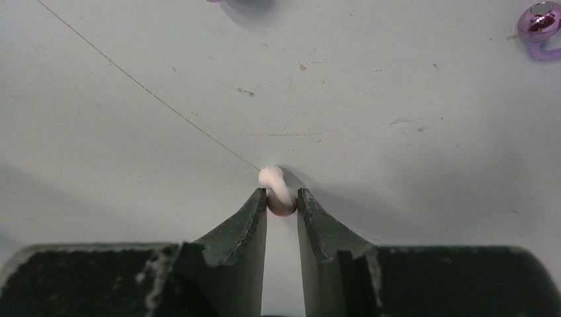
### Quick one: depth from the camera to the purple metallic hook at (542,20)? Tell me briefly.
Looks like 10.1cm.

